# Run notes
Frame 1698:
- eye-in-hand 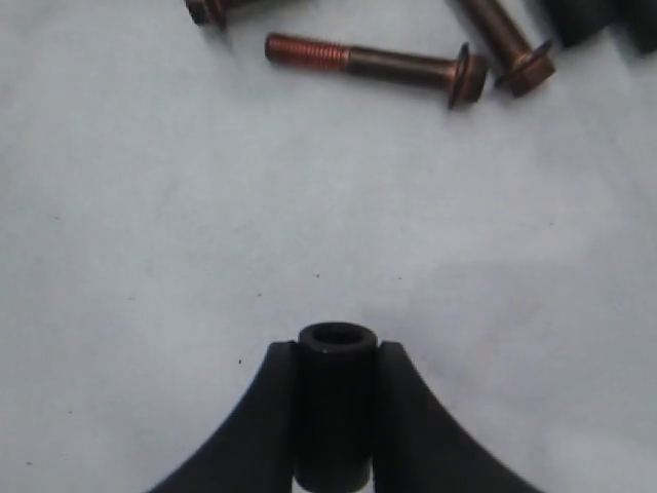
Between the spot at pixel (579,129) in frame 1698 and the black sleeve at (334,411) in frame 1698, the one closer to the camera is the black sleeve at (334,411) in frame 1698.
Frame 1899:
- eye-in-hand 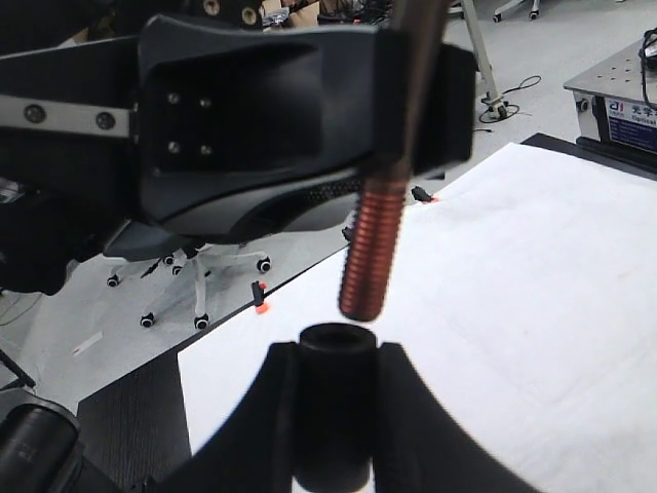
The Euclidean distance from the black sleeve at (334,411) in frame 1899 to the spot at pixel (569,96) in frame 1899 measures 2302 mm.
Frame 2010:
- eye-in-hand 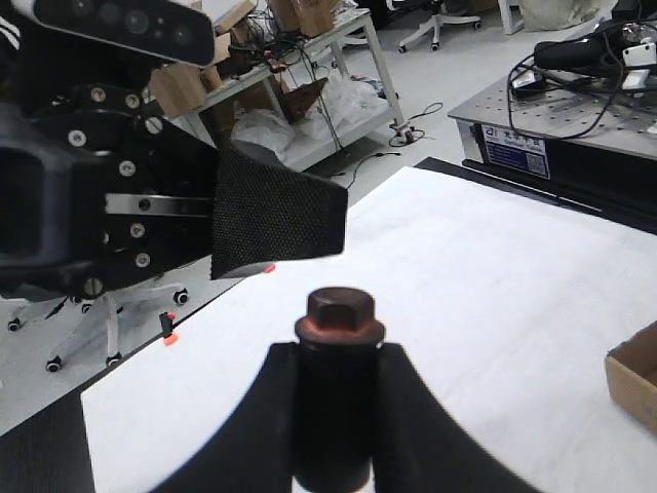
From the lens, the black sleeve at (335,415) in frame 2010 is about 107 mm away.
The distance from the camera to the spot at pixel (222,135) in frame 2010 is 2513 mm.
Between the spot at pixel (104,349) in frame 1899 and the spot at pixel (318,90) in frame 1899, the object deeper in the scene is the spot at pixel (104,349) in frame 1899.
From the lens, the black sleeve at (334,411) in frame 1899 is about 104 mm away.
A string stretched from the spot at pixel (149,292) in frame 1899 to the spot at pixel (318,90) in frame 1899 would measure 2848 mm.
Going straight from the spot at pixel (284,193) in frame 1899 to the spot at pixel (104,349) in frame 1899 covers 2642 mm.
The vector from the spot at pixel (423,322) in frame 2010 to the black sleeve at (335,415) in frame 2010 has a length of 450 mm.
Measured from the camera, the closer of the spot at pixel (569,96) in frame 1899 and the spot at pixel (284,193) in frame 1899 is the spot at pixel (284,193) in frame 1899.
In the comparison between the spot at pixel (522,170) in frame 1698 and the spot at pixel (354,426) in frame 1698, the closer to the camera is the spot at pixel (354,426) in frame 1698.
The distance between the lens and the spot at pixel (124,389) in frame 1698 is 211 mm.
